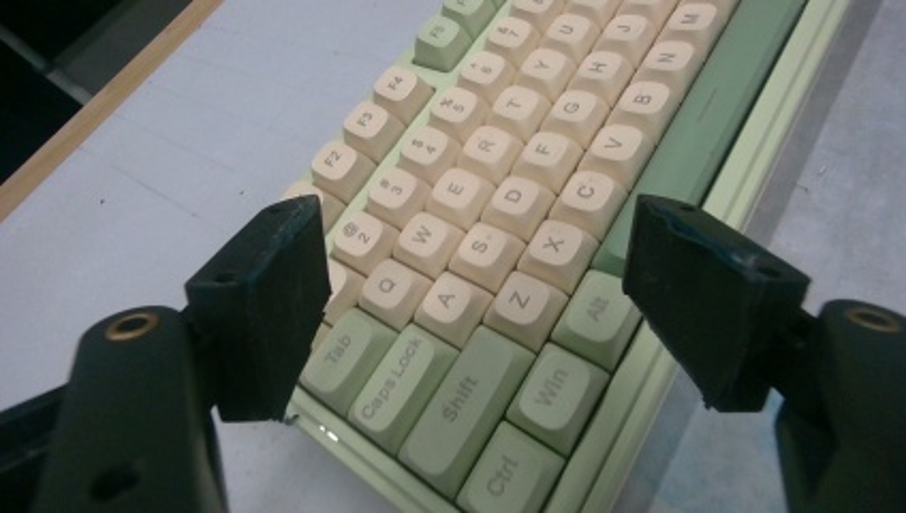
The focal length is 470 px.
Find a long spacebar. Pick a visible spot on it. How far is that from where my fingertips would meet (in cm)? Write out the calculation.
Where the fingertips would meet: pixel (474, 237), depth ~ 10.8 cm
Long spacebar: pixel (686, 159), depth ~ 13.0 cm
Ahead = object depth - fingertip depth = 13.0 - 10.8 = 2.2 cm
Right of the fingertips ~ 6.1 cm
Down from the fingertips ~ -2.3 cm
Straight-line distance = sqrt(ahead**2 + right**2 + down**2) = sqrt(2.2**2 + 6.1**2 + (-2.3)**2) = 6.9 cm
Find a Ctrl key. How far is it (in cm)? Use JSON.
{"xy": [511, 482], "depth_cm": 10.5}
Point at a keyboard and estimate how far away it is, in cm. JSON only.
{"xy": [554, 107], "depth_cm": 15.3}
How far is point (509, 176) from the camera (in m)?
0.15
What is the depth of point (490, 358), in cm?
11.9
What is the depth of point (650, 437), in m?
0.12
